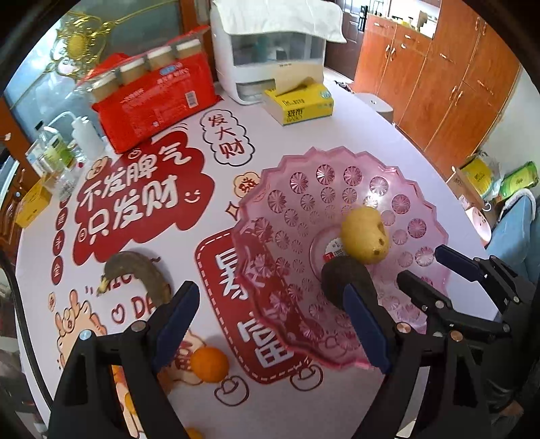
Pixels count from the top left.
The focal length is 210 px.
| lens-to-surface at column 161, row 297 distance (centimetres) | 22.5 |
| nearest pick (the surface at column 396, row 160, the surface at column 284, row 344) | surface at column 284, row 344 |
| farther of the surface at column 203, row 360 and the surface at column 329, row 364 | surface at column 203, row 360 |
